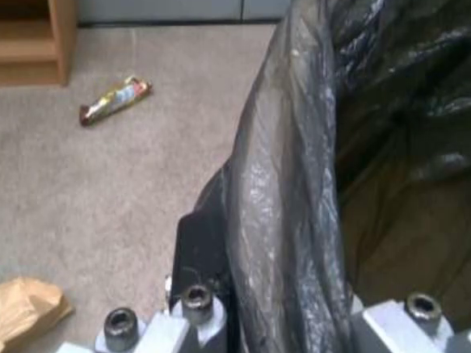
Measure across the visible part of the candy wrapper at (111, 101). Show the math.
Actual size ≈ 19.6 cm
Edge pixels: (80, 121), (146, 81)
Apparent size = √((146 − 80)² + (121 − 81)²) = 77 px
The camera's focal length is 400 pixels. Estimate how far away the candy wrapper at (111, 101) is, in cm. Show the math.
Depth = focal length × actual size / apparent size = 400 × 19.6 / 77 = 101.8 cm
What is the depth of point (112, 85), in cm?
107.4
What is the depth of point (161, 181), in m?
0.84
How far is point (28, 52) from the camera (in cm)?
102.7
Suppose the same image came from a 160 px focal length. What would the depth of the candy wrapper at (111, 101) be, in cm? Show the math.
Depth = focal length × actual size / apparent size = 160 × 19.6 / 77 = 40.7 cm
